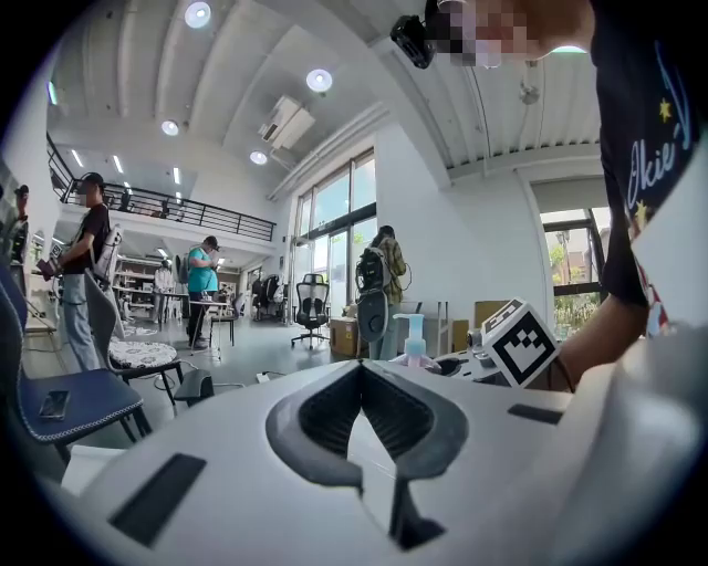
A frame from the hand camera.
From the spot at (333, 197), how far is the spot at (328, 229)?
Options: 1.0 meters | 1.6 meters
1.0 meters
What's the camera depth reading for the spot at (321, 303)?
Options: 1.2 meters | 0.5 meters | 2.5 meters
2.5 meters
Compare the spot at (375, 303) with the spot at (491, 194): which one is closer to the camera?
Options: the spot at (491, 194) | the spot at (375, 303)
the spot at (375, 303)
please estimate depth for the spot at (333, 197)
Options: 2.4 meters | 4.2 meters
4.2 meters
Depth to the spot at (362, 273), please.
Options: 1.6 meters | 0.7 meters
1.6 meters
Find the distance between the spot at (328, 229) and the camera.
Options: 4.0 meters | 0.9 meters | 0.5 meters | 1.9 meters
4.0 meters
